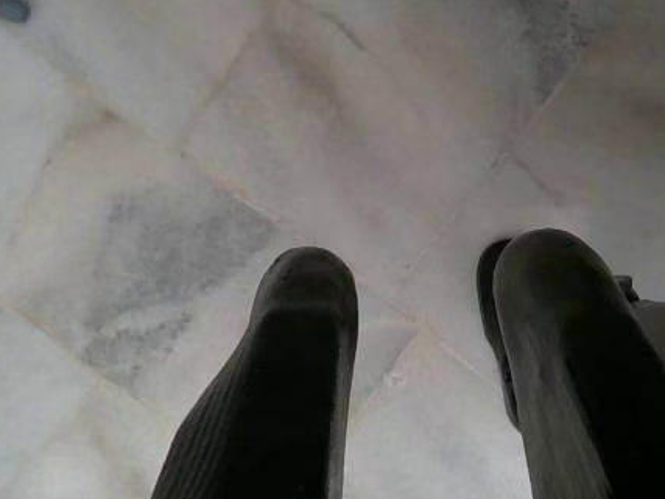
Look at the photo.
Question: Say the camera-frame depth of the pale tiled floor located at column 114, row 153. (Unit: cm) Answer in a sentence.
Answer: The pale tiled floor located at column 114, row 153 lies at roughly 68.4cm from the camera.

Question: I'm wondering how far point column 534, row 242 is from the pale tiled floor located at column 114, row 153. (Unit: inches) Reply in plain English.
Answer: Straight-line distance, the pale tiled floor located at column 114, row 153 to point column 534, row 242: 25.4in.

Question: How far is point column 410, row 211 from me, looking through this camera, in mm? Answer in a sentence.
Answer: Point column 410, row 211 sits 629mm from the camera.

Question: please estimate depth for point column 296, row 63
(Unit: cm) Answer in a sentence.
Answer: The depth of point column 296, row 63 is 64.2cm.

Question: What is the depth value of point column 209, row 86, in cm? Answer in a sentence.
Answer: Point column 209, row 86 appears at a camera distance of 66.0cm.

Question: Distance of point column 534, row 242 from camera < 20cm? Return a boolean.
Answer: True

